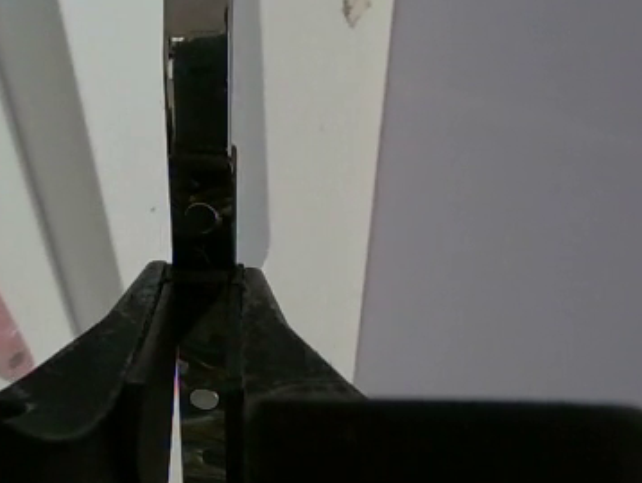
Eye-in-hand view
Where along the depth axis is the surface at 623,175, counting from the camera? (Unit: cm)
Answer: 42.0 cm.
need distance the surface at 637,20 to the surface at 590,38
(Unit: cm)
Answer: 2.3 cm.
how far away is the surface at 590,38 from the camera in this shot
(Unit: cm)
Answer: 38.4 cm.
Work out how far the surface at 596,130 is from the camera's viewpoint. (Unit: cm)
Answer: 41.2 cm.
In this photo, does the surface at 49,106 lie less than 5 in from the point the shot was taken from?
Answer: No.
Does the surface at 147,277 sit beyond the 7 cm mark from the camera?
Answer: Yes.
